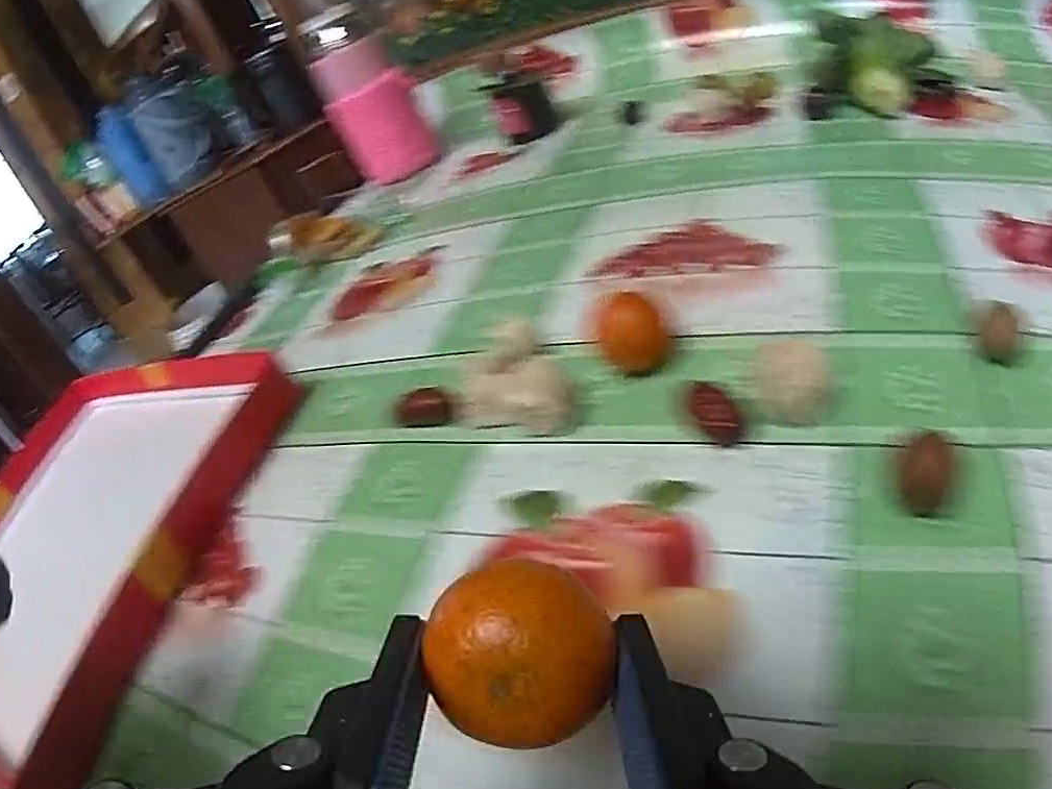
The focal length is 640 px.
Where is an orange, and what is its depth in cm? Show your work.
Pixel: (518, 641)
Opposite edges: (422, 653), (613, 653)
Span in the image = 613 - 422 = 191 px
Real span ≈ 3.3 cm
Depth = focal length × real span / span in the image = 640 × 3.3 / 191 = 11.1 cm
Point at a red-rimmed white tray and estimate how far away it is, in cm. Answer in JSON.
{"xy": [130, 471], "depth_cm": 34.9}
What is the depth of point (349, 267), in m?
0.451
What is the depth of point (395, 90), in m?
0.504
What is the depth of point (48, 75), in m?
1.390
